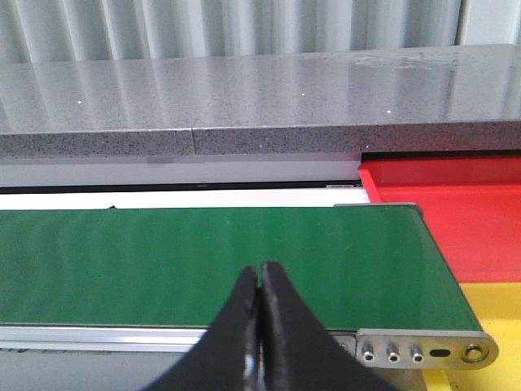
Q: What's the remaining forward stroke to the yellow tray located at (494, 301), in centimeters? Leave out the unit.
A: 16.7
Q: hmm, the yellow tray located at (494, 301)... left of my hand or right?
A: right
